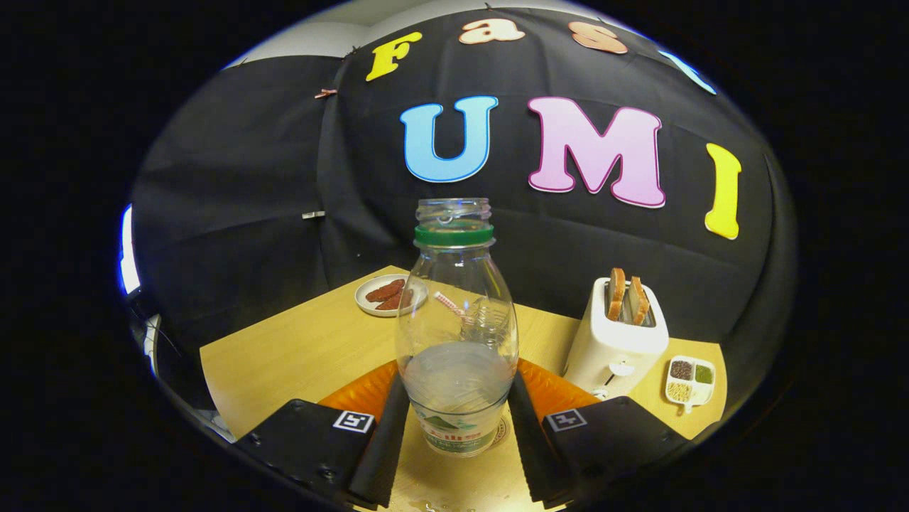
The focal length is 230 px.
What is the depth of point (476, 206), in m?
0.087
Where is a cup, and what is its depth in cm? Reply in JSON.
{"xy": [490, 323], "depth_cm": 9.3}
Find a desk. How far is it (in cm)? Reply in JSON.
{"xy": [283, 355], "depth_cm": 34.3}
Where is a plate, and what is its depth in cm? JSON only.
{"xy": [362, 298], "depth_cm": 57.9}
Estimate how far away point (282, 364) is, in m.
0.317
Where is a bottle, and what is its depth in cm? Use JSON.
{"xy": [456, 335], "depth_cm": 9.0}
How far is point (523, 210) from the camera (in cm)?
54.5
